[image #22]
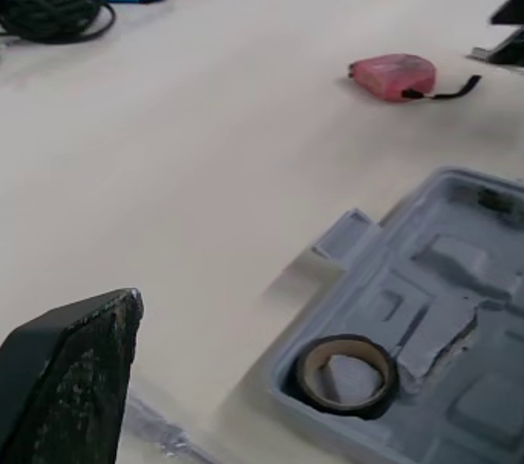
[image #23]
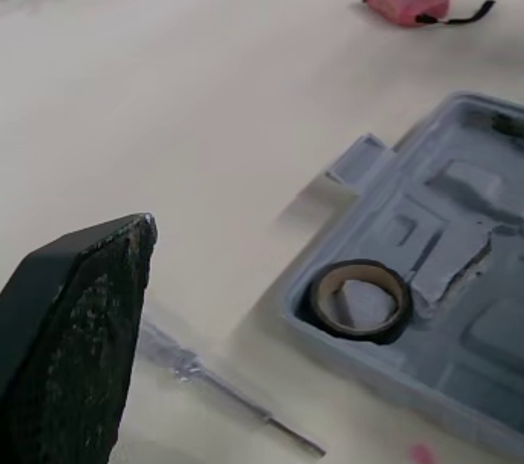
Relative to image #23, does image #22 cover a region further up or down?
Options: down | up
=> up
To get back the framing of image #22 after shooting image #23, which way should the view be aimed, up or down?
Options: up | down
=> up
